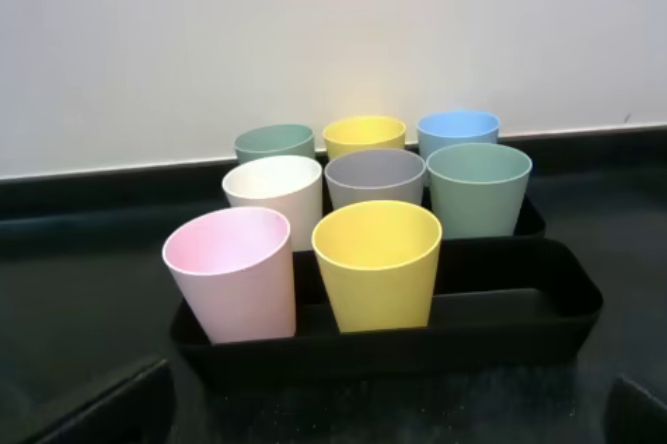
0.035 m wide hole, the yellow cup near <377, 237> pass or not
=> nope
